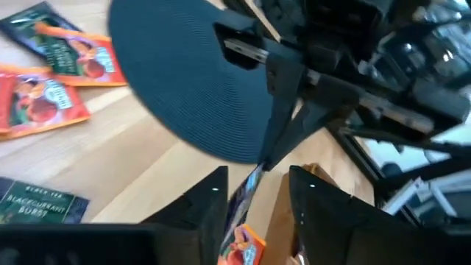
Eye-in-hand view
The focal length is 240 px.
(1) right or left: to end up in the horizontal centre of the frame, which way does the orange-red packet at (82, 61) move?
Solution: right
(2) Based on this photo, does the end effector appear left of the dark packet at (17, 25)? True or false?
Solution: false
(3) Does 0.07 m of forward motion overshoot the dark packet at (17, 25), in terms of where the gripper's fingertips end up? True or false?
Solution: false
